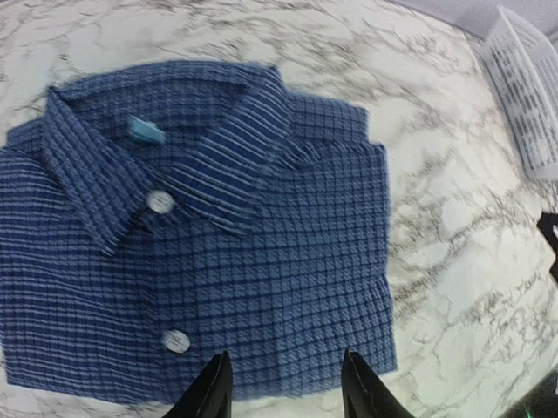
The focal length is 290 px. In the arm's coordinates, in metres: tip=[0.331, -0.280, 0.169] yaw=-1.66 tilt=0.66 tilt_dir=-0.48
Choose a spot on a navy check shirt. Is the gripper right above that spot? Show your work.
Navy check shirt: pixel (258, 265)
Where the gripper would land: (253, 328)
Offset right in the image ≈ 0.004 m
Offset up in the image ≈ 0.037 m
Image right, in the arm's axes = (cos(yaw), sin(yaw)) = (cos(-1.66), sin(-1.66)) = (-0.089, -0.996)
Image up, in the arm's axes = (-sin(yaw), cos(yaw)) = (0.996, -0.089)
Move = offset right * image right + offset up * image up = 0.004 * (-0.089, -0.996) + 0.037 * (0.996, -0.089) = (0.036, -0.007) m
Goal = tip + move = (0.331, -0.280) + (0.036, -0.007) = (0.367, -0.287) m
Length of the move = sqrt(0.036^2 + (-0.007)^2) = 0.037 m
Lined up (within 0.02 m)? 0.037 >= 0.02, so no
